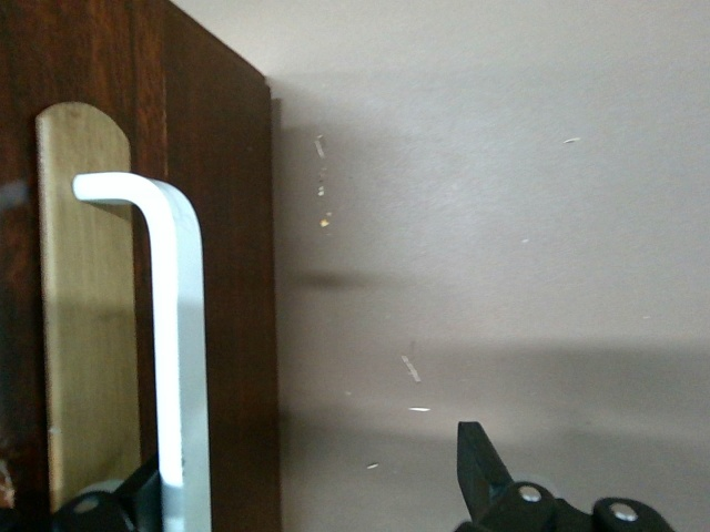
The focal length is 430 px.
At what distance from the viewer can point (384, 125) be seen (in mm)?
245

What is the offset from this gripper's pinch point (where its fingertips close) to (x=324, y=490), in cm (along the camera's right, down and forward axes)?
(-1.1, 7.6, 10.5)

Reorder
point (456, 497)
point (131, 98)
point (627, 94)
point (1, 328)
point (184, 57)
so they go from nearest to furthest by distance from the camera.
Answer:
point (1, 328) → point (131, 98) → point (184, 57) → point (627, 94) → point (456, 497)

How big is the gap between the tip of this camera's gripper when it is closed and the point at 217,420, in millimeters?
71

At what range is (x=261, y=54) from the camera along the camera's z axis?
26.6 cm

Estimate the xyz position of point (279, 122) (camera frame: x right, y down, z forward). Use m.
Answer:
(-0.049, -0.092, 0.265)

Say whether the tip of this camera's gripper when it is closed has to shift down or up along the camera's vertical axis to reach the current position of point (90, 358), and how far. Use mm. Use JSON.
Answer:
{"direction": "up", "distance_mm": 35}

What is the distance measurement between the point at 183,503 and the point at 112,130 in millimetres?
120

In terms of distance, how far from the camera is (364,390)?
10.13 inches

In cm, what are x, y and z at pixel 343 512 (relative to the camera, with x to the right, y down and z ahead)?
(-0.9, 15.1, 26.6)

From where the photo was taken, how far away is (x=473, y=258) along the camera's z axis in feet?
0.766

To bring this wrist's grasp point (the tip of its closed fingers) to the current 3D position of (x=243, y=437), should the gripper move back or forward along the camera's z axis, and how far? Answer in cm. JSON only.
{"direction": "forward", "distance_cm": 6.4}

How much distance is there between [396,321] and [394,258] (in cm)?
3.7

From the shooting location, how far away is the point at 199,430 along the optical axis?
125mm

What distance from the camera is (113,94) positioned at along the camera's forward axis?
0.485 feet

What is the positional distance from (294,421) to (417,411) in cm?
8.0

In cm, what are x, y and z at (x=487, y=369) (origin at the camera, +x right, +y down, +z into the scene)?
(7.0, 5.4, 23.4)

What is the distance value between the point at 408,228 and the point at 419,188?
2.3 centimetres

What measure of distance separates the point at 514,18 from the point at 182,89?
169mm

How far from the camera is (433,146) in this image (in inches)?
9.32

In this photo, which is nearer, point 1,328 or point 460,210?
point 1,328

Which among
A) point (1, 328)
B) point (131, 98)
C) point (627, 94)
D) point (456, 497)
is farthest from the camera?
point (456, 497)

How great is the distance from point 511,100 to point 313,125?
0.370 feet

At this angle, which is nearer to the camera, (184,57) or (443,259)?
(184,57)

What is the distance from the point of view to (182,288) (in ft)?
0.393

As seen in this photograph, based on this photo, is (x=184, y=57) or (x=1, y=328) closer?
(x=1, y=328)

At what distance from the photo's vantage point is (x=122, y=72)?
0.498 feet
